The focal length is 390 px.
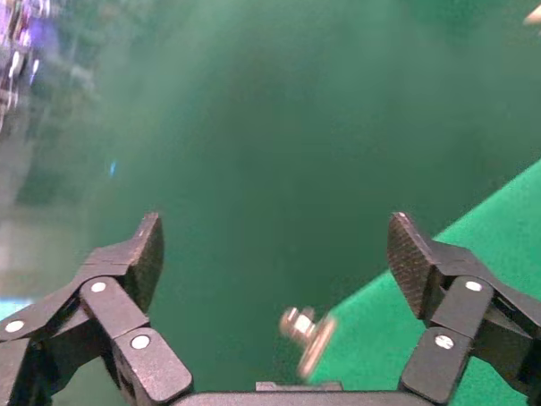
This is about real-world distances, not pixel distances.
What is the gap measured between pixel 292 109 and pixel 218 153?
0.580 ft

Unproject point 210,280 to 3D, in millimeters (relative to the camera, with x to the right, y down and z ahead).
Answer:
(-104, 133, 665)

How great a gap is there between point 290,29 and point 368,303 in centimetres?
43.6

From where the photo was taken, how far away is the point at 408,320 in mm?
377

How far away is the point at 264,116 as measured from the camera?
63.1 cm

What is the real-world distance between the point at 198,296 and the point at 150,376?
0.620m

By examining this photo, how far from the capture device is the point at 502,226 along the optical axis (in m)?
0.333

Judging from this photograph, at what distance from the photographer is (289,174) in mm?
575

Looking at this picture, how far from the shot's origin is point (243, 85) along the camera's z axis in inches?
26.70

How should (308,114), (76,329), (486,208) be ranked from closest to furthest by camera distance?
1. (76,329)
2. (486,208)
3. (308,114)

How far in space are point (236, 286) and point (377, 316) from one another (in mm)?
275

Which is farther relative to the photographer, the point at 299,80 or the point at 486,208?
the point at 299,80

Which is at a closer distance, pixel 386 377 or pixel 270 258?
pixel 386 377

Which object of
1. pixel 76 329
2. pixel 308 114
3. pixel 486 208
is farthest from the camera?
pixel 308 114

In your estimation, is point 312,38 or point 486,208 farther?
point 312,38

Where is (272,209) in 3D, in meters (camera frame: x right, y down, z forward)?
(0.002, 0.010, 0.591)

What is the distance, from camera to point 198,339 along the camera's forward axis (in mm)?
662

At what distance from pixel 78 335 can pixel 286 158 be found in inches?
19.59

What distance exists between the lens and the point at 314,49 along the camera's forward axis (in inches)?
22.64

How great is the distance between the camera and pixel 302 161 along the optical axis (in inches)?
22.16

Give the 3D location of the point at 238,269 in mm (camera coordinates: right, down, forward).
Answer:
(-52, 107, 623)

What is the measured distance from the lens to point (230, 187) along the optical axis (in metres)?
0.667

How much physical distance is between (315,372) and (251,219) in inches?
10.08
